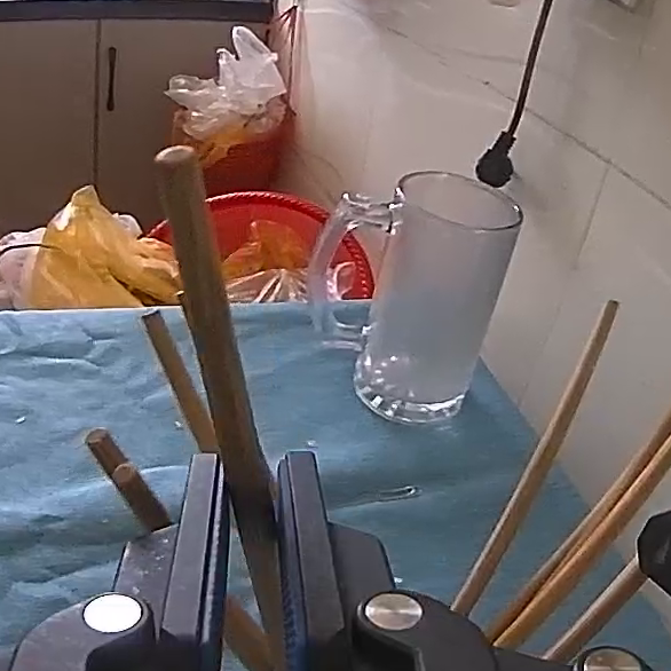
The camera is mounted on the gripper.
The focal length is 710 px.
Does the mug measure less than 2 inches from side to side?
No.
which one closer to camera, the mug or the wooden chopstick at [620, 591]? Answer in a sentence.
Measured from the camera, the closer of the mug and the wooden chopstick at [620, 591] is the wooden chopstick.
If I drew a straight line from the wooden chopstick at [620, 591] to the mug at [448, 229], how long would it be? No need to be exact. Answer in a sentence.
From the wooden chopstick at [620, 591] to the mug at [448, 229] it is 10 inches.
